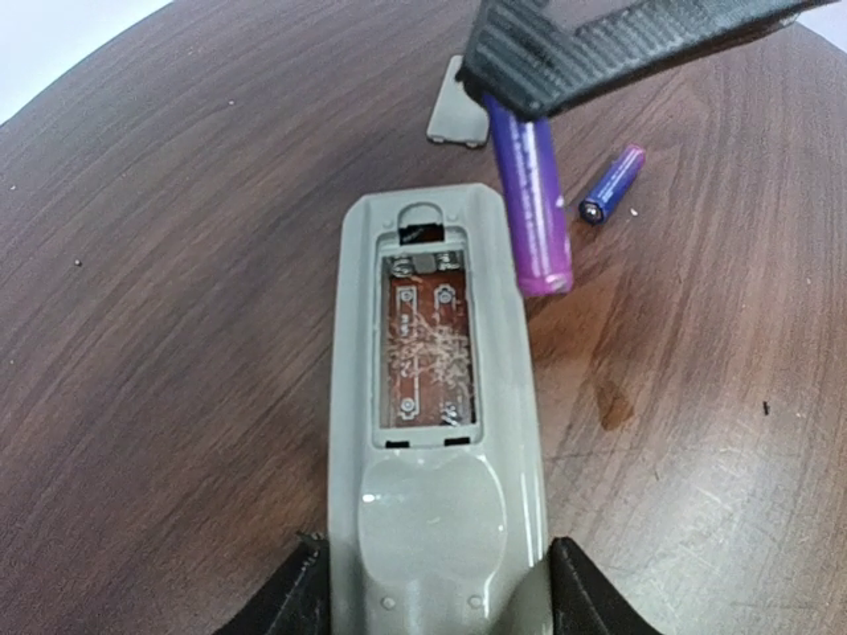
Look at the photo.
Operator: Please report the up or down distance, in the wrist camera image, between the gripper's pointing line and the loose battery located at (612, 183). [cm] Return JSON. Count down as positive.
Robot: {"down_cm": -7.5}
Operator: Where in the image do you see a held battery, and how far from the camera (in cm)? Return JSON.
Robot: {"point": [532, 199], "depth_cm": 6.9}
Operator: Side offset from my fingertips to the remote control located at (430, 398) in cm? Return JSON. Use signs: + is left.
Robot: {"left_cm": 0.2}
